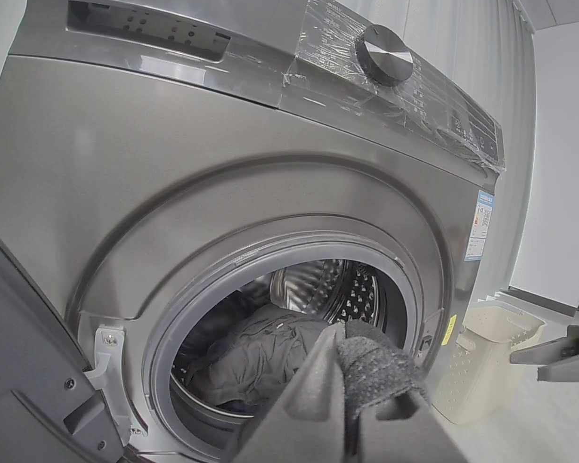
Input: Which of the point at [509, 95] and the point at [502, 235] is the camera farther from? Use a full sentence.
Output: From the camera's viewpoint, the farther of the point at [509, 95] and the point at [502, 235] is the point at [502, 235].
Input: Answer this for the image: the point at [202, 294] closer to the camera than the point at [332, 345]?
Output: no
Input: Please report the distance between the lens and the point at [187, 126]. Report lengths in centimetres. Use a full sentence.
Output: In this image, the depth of the point at [187, 126] is roughly 15.1 centimeters.
Input: From the camera's point of view, is the point at [274, 126] more than 7.4 centimeters away?
Output: yes
Input: What is the true 3D distance from the point at [274, 126] to the point at [332, 345], in centimetres? Use a full sentence.
Output: The straight-line distance between the point at [274, 126] and the point at [332, 345] is 14.7 centimeters.
